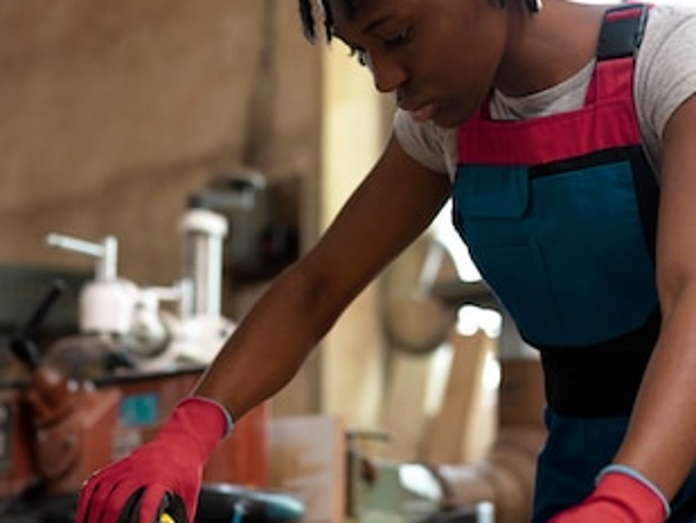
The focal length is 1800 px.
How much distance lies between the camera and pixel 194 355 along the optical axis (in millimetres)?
3190

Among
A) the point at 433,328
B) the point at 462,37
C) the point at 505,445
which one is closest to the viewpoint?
the point at 462,37

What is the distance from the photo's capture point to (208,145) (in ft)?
14.7

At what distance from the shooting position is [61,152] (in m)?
4.91

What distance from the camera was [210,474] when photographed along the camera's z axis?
274 centimetres

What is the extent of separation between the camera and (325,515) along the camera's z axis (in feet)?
8.98

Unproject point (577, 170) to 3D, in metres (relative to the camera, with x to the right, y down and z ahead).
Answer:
(0.19, -0.08, 1.49)

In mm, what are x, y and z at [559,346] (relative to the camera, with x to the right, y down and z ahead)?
(181, 72, 1549)

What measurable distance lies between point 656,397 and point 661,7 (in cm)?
40

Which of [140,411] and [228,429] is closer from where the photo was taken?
[228,429]

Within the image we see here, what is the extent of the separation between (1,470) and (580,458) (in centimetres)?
160

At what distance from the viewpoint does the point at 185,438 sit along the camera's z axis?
1558 millimetres

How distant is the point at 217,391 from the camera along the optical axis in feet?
5.43

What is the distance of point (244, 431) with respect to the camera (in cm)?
275

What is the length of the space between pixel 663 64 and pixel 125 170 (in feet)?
11.0

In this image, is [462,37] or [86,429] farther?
[86,429]

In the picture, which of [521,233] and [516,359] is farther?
[516,359]

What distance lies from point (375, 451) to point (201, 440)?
170 cm

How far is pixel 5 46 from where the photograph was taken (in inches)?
202

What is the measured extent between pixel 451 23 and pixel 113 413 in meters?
1.50

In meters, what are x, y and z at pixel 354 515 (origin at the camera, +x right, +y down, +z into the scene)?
(0.01, 0.39, 2.78)

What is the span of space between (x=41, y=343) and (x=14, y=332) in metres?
0.07

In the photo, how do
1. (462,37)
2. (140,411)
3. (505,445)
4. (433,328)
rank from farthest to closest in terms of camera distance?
(433,328) > (505,445) > (140,411) > (462,37)
